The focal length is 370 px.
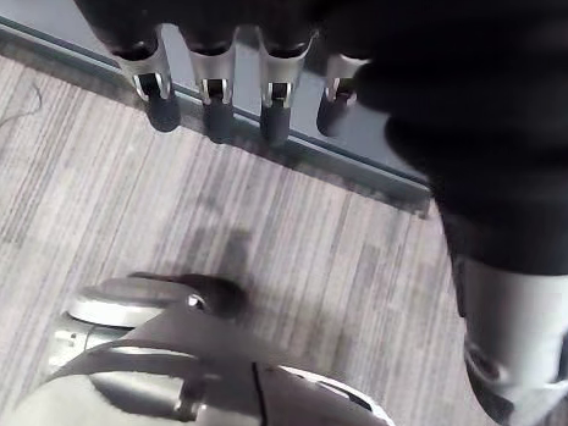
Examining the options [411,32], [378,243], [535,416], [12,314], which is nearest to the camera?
[411,32]

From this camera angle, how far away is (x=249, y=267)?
58.7cm

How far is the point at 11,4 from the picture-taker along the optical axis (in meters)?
0.429

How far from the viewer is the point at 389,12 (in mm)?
62

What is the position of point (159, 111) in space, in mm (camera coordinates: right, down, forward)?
(-48, -39, 142)

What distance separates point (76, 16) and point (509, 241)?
52.7cm

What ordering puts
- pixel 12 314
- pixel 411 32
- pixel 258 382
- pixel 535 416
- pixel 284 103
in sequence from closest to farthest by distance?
pixel 411 32 → pixel 535 416 → pixel 258 382 → pixel 284 103 → pixel 12 314

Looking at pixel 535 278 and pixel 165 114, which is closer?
pixel 535 278

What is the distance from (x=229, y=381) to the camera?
13.6 centimetres

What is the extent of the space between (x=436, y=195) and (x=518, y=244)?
0.058 feet

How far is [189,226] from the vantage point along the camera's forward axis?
0.577 metres

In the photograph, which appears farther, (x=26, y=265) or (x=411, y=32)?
(x=26, y=265)

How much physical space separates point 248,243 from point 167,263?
0.423 feet

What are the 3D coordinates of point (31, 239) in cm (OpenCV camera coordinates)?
(-36.7, 3.9, 52.1)

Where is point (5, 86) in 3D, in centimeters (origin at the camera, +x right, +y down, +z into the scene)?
(-42.1, -19.2, 54.7)

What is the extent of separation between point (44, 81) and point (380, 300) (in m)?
0.637

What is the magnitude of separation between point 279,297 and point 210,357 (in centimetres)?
43.4

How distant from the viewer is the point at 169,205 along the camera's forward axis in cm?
57.5

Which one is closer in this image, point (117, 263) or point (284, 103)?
point (284, 103)

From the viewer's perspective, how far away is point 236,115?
0.479 m

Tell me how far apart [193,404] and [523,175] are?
0.370ft

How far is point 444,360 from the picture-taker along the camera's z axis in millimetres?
631

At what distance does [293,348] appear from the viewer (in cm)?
58.1
